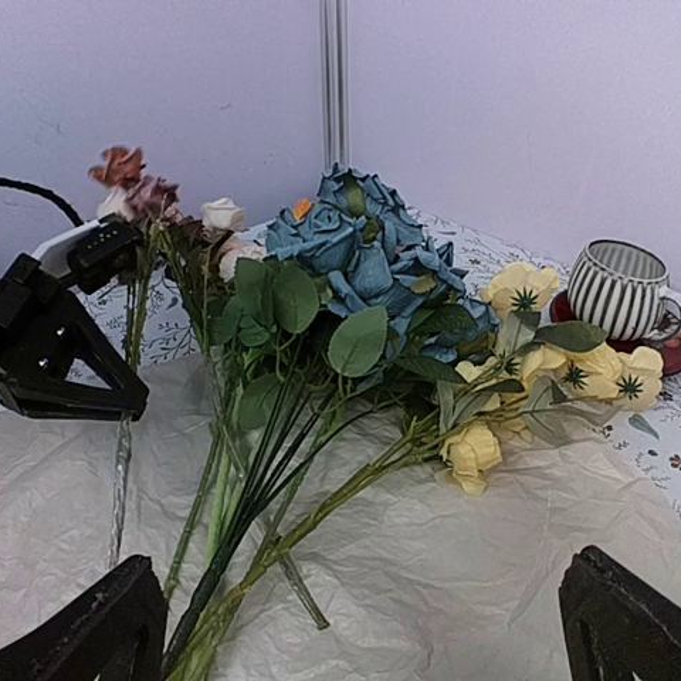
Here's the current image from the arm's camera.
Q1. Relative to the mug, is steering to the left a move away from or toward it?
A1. Away from.

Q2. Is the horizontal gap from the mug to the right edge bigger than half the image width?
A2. No.

